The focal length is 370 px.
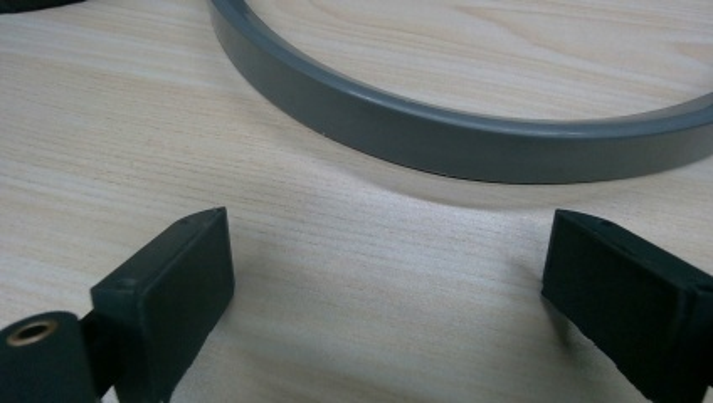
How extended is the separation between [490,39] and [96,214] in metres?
0.16

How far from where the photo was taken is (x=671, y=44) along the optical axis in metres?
0.15

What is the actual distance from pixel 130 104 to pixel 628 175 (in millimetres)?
170

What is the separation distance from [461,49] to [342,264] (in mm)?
101

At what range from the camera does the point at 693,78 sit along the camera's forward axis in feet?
0.45

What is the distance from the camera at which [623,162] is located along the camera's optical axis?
0.353ft

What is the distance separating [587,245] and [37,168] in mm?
158

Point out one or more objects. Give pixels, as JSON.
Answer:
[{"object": "ring", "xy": [436, 140]}]

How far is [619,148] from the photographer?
0.10m

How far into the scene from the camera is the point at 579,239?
2.96 inches

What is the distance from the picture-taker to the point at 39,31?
15.0 centimetres

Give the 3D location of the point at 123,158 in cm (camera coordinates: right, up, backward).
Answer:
(-7.7, 1.4, -12.0)

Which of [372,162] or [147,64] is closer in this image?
[372,162]

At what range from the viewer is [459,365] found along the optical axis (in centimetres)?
9.1

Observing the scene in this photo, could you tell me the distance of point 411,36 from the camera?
0.489ft

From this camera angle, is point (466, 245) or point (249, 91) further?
point (249, 91)

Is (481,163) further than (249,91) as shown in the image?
No

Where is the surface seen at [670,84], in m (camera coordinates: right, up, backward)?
(0.118, 0.044, -0.136)
